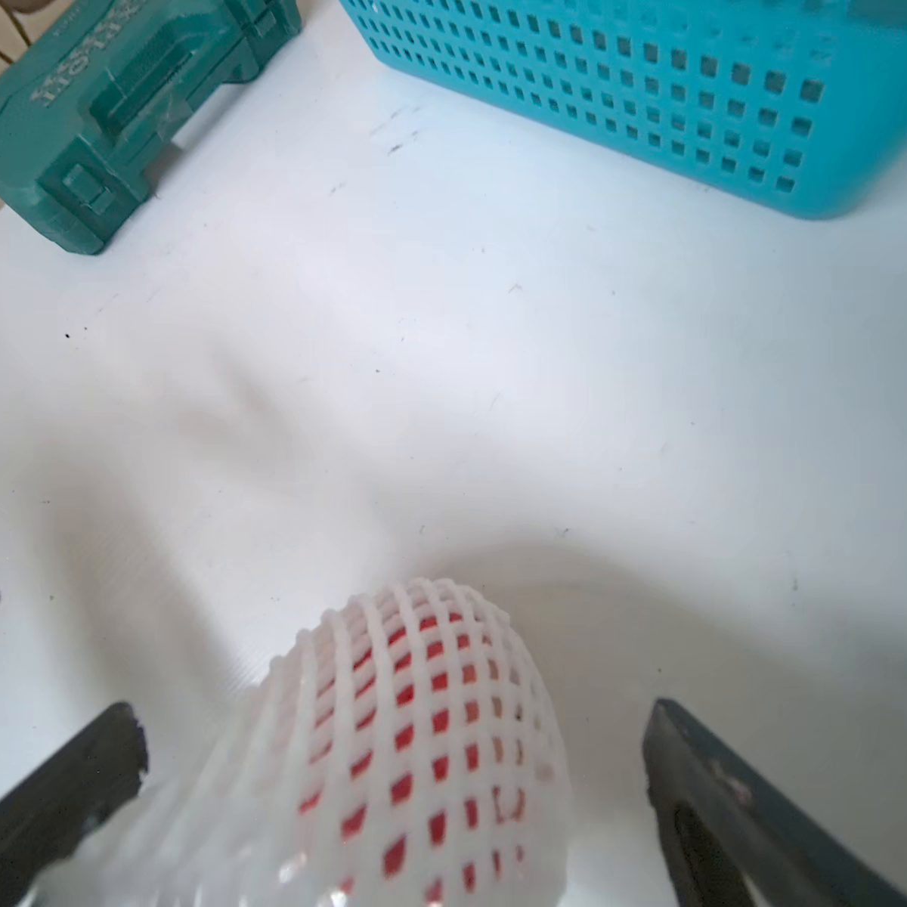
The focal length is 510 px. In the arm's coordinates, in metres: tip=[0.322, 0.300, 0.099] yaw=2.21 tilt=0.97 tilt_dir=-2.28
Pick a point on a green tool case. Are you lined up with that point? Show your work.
Green tool case: at (62, 137)
Spot straight below the gripper: (464, 730)
Gap right in the image ≈ -0.227 m
Gap up in the image ≈ 0.312 m
Image right, in the arm's axes = (cos(yaw), sin(yaw)) = (cos(2.21), sin(2.21)) = (-0.597, 0.803)
Image up, in the arm's axes = (-sin(yaw), cos(yaw)) = (-0.803, -0.597)
Move = gap right × image right + gap up × image up = -0.227 × (-0.597, 0.803) + 0.312 × (-0.803, -0.597) = (-0.115, -0.369) m
Goal = tip + move = (0.322, 0.300) + (-0.115, -0.369) = (0.207, -0.069) m
Distance to move = √((-0.115)² + (-0.369)²) = 0.387 m
Lined up (within 0.02 m)? 0.387 ≥ 0.02, so no
